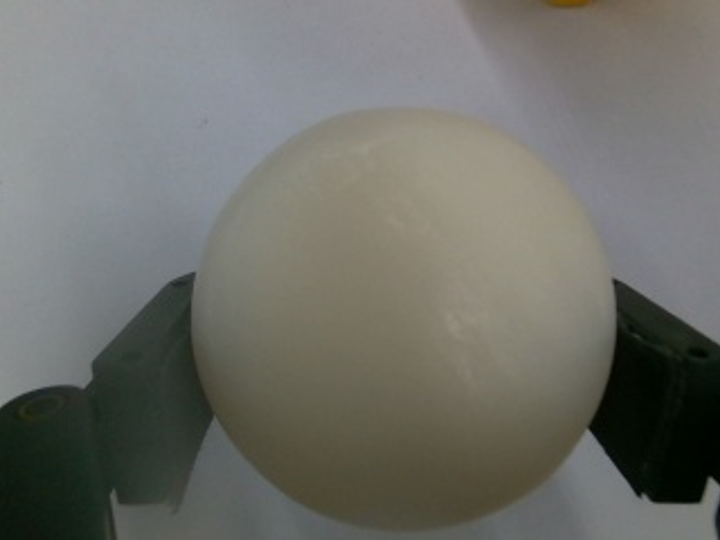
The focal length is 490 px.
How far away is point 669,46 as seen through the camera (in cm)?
14.0

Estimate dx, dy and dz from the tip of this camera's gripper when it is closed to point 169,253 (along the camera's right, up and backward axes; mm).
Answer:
(-61, 11, -27)

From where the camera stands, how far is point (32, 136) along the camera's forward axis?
0.466 feet

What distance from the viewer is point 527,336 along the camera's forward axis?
0.216ft

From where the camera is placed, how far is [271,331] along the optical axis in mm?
66

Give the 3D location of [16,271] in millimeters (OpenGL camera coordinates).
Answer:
(-101, 0, -140)

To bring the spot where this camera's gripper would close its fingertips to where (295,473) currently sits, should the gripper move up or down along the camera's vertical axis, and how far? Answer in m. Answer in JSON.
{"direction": "down", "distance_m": 0.023}

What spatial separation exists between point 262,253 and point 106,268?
95mm

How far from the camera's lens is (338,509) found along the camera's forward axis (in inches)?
2.75

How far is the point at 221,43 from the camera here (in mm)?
143

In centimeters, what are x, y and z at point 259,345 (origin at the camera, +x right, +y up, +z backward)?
(-1.4, -1.0, -6.7)

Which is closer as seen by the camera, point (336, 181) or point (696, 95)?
point (336, 181)

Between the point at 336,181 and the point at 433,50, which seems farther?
the point at 433,50

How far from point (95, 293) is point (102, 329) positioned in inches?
0.42

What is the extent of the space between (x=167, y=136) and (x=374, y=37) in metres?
0.067

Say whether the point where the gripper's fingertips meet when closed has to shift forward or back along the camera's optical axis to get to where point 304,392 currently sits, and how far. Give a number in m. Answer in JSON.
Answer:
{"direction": "back", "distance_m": 0.046}

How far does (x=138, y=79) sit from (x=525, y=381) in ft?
0.449

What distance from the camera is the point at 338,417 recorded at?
0.217ft

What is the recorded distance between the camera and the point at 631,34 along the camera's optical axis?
0.460ft

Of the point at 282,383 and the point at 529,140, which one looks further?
the point at 529,140

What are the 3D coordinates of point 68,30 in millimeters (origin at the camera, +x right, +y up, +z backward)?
(-88, 72, -144)

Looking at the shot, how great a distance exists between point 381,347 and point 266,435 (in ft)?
0.070

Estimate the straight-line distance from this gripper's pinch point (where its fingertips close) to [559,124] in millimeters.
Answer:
75

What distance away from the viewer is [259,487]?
5.40 inches

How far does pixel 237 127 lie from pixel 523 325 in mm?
107
